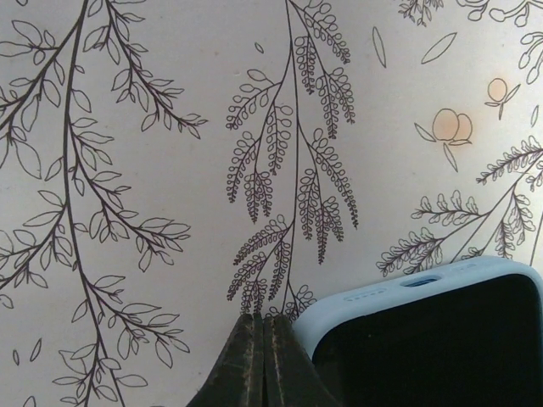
Query: Quick one: depth of point 79,278? Answer in mm. Roughly is fine. Don't use digits.
Result: Eighty-five millimetres.
Query: If you measured straight from point 400,131 to point 42,67 with a ruler, what would you get? Answer in mm. Roughly is fine. Don't use digits.
Result: Ninety-one millimetres.
Query: farther from camera: point 400,131 or point 42,67?
Result: Point 400,131.
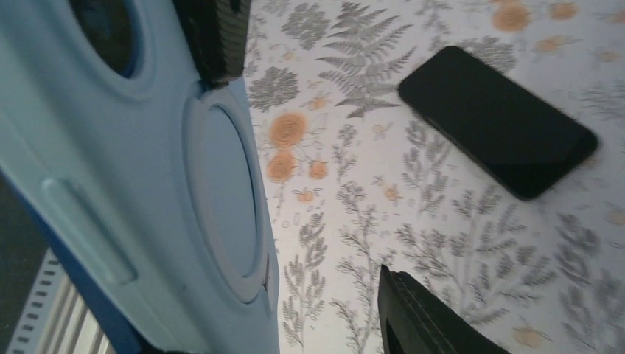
Query: Quick one: depth of point 95,105? Answer in mm. Roughly is fine. Don't use digits.
Result: Forty millimetres.
Query: If you measured straight from point 166,144 to point 320,276 with a ruler, what would you get? Answer in mm. Roughly is fine. Don't use digits.
Result: Two hundred twenty-three millimetres.
Query: farther from camera: point 419,115 or point 415,335?
Result: Point 419,115.
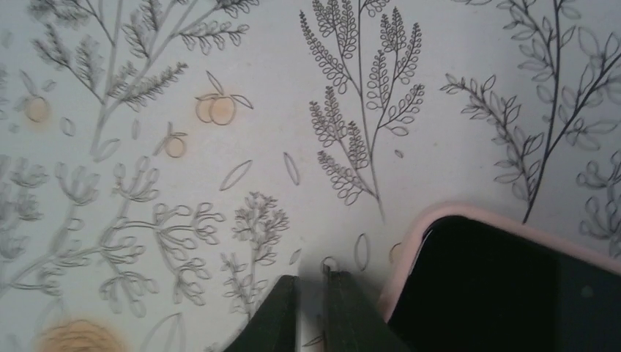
Query: Quick one: depth of point 275,171? Answer in mm. Roughly is fine. Don't use digits.
Result: One hundred one millimetres.
Query: If you measured straight from point 440,111 to point 29,203 with a ruler, what would you get? Answer in mm. Roughly is fine. Don't use digits.
Result: One hundred forty-six millimetres.
Query: farther from camera: point 440,111 or point 29,203?
Result: Point 29,203.
